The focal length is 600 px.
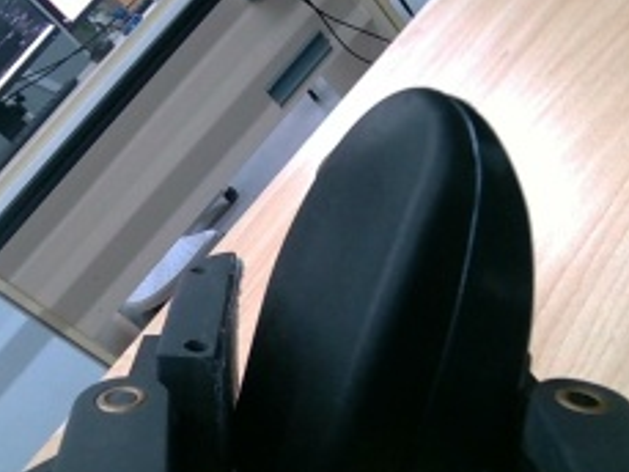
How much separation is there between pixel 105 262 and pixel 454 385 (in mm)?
1539

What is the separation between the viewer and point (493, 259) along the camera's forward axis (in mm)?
71

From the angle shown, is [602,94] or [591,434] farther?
[602,94]

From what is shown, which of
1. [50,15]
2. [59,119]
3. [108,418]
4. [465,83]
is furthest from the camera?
[50,15]

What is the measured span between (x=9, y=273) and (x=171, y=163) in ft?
1.608

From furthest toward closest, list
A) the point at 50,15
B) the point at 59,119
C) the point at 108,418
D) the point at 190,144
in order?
the point at 50,15, the point at 190,144, the point at 59,119, the point at 108,418

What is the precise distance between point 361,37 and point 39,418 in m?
1.299

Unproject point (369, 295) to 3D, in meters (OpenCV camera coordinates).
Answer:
(0.006, 0.007, 0.071)

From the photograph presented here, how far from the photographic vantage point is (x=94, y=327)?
150.8 cm

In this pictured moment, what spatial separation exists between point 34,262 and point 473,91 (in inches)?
49.50

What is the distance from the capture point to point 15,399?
1371 millimetres

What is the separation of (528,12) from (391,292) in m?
0.455

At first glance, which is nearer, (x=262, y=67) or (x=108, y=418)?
(x=108, y=418)

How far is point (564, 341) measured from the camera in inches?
10.06

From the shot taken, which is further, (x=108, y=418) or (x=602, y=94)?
(x=602, y=94)

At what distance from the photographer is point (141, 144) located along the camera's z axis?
4.925 feet

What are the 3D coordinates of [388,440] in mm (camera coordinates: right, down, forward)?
(8, 24, 68)

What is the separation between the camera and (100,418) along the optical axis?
6.6 cm

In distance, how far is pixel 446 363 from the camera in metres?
0.069

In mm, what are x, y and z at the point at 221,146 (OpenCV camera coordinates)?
(-255, -239, 1608)

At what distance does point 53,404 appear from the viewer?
1.419m

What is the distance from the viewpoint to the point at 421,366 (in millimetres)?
69

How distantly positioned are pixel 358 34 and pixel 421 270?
1.665m
